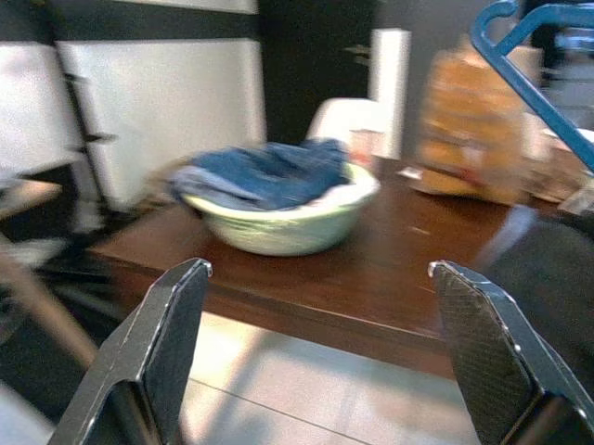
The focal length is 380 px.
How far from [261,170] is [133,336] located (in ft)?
2.05

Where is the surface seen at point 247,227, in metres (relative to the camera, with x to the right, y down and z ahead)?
(-0.071, 0.009, 0.517)

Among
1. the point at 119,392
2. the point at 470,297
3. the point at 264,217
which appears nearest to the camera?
the point at 119,392

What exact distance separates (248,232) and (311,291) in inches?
4.65

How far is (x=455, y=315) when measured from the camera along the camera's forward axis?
0.321ft

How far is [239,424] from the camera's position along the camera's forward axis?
3.479ft

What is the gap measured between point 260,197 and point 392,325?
0.26 m

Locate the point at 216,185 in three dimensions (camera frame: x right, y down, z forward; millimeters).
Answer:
(-123, -52, 563)

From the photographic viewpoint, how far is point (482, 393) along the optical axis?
0.08 meters

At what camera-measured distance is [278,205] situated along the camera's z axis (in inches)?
21.67

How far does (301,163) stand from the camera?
675 mm

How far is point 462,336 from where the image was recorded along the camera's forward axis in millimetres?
93

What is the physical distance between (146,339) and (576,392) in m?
0.08

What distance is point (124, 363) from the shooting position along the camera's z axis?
69 millimetres

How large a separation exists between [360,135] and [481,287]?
860mm

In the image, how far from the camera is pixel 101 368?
0.07m

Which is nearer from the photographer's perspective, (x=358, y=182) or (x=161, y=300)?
(x=161, y=300)

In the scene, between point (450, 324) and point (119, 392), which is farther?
point (450, 324)

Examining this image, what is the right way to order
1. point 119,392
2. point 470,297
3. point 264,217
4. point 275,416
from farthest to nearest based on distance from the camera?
point 275,416, point 264,217, point 470,297, point 119,392

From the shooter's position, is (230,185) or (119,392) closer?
(119,392)

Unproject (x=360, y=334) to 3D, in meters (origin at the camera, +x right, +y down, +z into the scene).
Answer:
(0.072, 0.134, 0.449)

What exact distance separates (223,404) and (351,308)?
84.5 cm

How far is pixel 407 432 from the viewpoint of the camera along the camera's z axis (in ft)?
3.40
